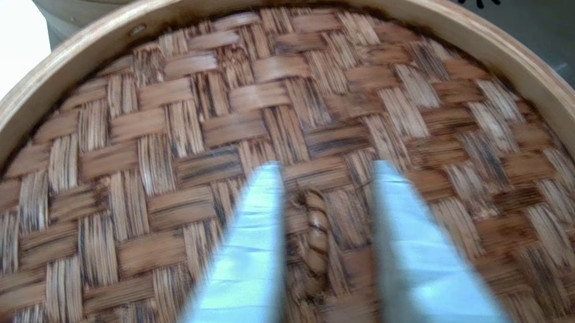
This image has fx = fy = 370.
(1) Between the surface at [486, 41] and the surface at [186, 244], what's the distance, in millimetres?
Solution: About 150 millimetres apart.
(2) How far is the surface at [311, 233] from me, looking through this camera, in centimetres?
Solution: It's 12.3 centimetres away.
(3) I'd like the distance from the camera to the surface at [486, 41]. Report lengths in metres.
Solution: Depth: 0.158 metres.
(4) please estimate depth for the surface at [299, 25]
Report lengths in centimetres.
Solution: Roughly 17.2 centimetres.
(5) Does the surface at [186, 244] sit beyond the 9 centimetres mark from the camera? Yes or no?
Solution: Yes
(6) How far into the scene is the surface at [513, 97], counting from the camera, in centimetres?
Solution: Somewhere near 15.3 centimetres.
